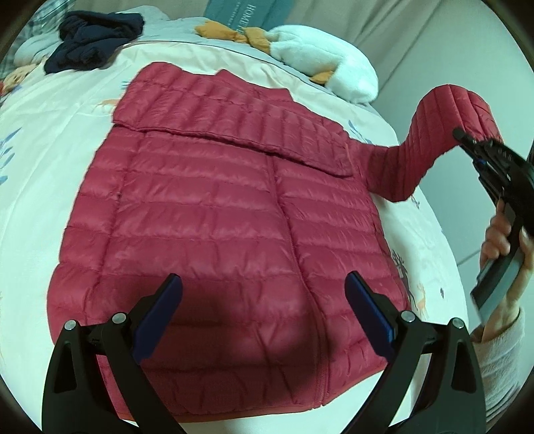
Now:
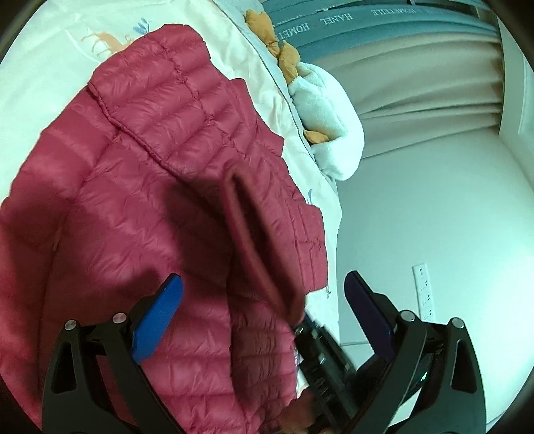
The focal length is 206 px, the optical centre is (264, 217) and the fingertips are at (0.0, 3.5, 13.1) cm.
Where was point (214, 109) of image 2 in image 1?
[204, 92]
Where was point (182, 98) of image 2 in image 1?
[177, 96]
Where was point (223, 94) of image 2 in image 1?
[206, 81]
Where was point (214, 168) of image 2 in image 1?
[223, 120]
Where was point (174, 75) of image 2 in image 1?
[164, 89]
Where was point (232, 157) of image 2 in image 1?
[236, 111]
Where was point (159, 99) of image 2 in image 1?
[162, 104]
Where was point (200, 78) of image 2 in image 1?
[182, 82]
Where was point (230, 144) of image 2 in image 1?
[229, 103]
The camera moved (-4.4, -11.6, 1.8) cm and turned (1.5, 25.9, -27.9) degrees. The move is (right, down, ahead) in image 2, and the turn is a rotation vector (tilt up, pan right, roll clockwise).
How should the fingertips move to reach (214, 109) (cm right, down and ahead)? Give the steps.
Match in image 1: (204, 92)
Lens distortion: too large to triangulate
Estimated depth ≈ 22.1 cm
Right of the camera ≈ -6.1 cm
Down from the camera ≈ -13.1 cm
Offset = (right, down, depth) - fingertips = (-6.1, -13.1, 22.1) - (0.0, 3.5, 13.1) = (-6.1, -16.6, 9.0) cm
Between the fingers? no
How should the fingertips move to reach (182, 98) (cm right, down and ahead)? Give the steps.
Match in image 1: (177, 96)
Lens distortion: too large to triangulate
Estimated depth ≈ 17.9 cm
Right of the camera ≈ -8.7 cm
Down from the camera ≈ -12.5 cm
Offset = (right, down, depth) - fingertips = (-8.7, -12.5, 17.9) - (0.0, 3.5, 13.1) = (-8.7, -16.0, 4.8) cm
Between the fingers? no
